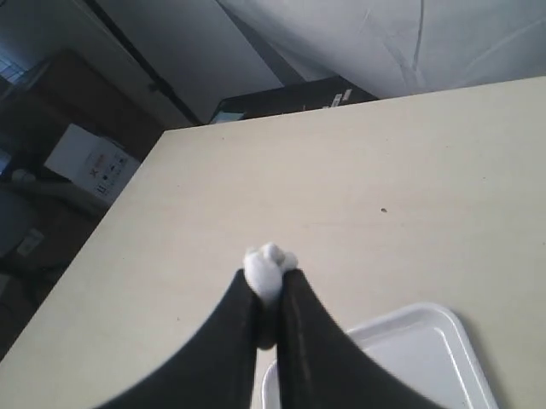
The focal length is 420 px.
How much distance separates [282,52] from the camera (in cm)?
102.1

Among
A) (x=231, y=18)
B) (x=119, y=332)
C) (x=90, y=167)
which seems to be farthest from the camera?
(x=90, y=167)

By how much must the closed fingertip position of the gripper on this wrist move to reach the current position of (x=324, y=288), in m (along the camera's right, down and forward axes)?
(0.057, 0.078, 0.332)

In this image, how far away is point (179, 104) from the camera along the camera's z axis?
1.088 meters

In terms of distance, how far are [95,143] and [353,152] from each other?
1.426 m

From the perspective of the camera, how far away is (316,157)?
0.604m

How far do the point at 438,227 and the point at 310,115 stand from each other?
0.323m

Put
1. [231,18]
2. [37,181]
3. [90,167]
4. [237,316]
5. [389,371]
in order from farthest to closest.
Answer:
[37,181], [90,167], [231,18], [389,371], [237,316]

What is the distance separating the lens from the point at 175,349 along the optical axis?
534 mm

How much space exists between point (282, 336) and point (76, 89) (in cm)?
206.4

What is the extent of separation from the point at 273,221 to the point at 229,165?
0.658ft

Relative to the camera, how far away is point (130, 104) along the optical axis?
2.062 m

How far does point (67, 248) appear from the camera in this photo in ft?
6.107

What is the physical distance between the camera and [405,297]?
0.391 m

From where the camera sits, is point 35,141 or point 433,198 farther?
point 35,141

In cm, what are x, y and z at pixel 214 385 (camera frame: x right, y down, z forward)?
(-0.9, 3.0, 6.4)

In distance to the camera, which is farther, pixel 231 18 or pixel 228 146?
pixel 231 18

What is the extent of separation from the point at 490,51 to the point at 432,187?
0.312 metres

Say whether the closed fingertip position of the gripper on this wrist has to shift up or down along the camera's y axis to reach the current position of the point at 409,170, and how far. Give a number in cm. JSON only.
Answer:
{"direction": "up", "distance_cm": 5.0}

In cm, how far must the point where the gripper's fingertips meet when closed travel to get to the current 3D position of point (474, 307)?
29.3

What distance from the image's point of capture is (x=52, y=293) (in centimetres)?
85.1

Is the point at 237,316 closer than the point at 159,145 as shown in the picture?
Yes

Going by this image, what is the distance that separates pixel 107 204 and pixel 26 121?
603 mm

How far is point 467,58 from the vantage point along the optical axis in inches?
26.08

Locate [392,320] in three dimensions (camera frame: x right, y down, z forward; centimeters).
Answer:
(10.7, 11.9, 37.5)

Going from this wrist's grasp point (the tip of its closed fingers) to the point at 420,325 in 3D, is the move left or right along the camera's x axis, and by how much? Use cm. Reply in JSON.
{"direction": "right", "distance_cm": 12.8}

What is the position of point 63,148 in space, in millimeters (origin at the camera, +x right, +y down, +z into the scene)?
(-795, -146, 1620)
